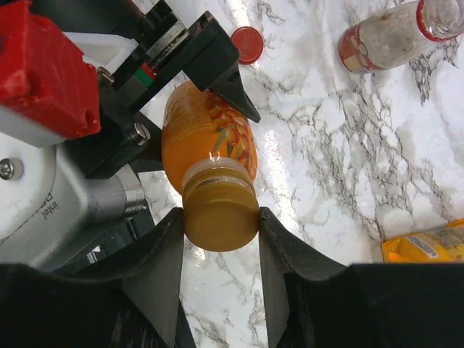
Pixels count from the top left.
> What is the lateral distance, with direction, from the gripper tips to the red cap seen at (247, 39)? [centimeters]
2.3 centimeters right.
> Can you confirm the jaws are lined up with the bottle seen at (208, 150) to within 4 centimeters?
Yes.
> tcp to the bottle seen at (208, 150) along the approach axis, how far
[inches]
~1.2 inches.
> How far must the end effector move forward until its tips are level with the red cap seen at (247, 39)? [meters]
~0.245 meters.
